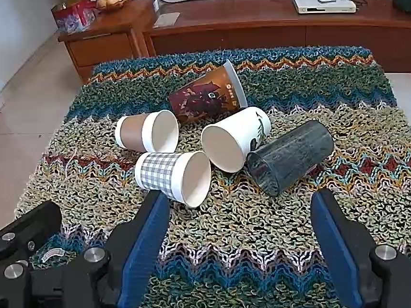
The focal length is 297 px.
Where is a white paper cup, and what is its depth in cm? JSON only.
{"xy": [235, 138], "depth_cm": 36.3}
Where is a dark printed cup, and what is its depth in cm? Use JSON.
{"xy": [207, 94], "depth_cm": 45.0}
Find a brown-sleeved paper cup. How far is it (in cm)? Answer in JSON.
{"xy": [147, 131], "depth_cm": 39.5}
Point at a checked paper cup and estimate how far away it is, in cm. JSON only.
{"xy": [171, 176], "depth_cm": 33.0}
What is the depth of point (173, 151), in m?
0.433
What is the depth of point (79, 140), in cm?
45.9
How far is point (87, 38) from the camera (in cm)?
153.4
